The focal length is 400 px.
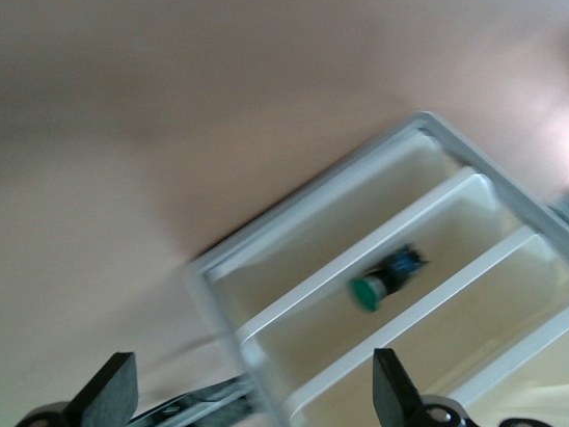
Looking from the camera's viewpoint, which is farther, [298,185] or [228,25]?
[298,185]

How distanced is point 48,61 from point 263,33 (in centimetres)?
11.8

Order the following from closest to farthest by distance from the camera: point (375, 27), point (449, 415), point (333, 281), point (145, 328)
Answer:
point (449, 415) < point (375, 27) < point (333, 281) < point (145, 328)

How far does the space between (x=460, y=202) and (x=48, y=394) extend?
48.9 centimetres

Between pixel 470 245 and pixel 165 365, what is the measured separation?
0.437 m

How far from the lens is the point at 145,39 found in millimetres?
206

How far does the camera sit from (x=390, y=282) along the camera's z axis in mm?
391

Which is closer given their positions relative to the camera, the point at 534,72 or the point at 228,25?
the point at 228,25

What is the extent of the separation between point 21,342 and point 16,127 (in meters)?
0.232

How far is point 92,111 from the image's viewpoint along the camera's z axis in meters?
0.221

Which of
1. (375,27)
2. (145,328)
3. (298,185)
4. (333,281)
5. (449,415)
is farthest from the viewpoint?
(145,328)

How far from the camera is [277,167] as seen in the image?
1.158 feet

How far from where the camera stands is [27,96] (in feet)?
0.643

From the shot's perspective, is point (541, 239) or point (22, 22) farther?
point (541, 239)

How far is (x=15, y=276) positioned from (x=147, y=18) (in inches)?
8.21

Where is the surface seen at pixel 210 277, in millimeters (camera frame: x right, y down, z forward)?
(-71, 61, 383)

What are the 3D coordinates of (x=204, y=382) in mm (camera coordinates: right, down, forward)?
(-151, 318, 757)

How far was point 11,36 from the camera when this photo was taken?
173 millimetres

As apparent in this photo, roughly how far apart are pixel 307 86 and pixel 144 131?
122 millimetres

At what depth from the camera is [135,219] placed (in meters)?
0.306

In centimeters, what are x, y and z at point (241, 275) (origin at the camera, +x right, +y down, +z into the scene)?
(-4.2, 6.0, 39.0)

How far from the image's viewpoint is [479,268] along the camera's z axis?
13.87 inches

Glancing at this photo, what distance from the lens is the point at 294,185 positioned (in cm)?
38.8
